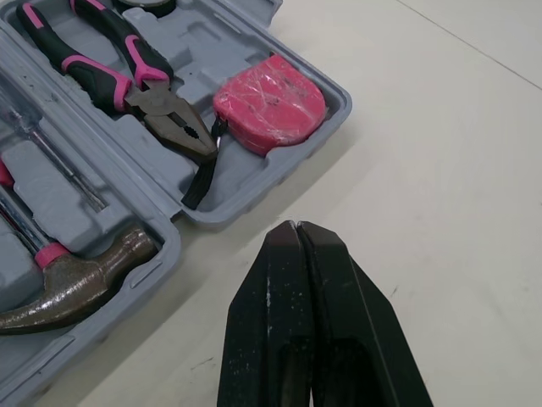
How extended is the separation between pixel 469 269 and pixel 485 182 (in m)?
0.059

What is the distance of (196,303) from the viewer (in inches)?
6.14

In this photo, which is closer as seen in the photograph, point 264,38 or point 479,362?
point 479,362

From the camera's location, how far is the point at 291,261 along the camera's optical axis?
7.0 cm

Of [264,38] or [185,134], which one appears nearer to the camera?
[185,134]

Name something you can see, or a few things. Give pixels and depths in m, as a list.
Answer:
- pliers (147, 89): 0.188 m
- pink tape measure (268, 103): 0.183 m

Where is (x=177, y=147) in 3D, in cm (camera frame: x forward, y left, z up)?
(17.3, 4.9, 3.1)

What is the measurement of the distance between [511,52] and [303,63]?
0.181 metres

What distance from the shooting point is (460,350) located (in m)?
0.157

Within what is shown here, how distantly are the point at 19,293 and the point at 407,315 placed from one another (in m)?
0.176

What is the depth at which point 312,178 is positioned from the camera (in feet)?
0.622

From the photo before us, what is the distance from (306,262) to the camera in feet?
0.241

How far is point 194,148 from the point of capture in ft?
0.560

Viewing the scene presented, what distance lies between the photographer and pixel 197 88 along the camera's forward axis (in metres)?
0.193

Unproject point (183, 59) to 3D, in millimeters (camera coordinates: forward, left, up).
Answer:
(202, 54, 90)

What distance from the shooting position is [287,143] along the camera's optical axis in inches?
6.92

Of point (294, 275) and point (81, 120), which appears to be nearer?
point (294, 275)

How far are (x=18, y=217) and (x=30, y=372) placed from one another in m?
0.070
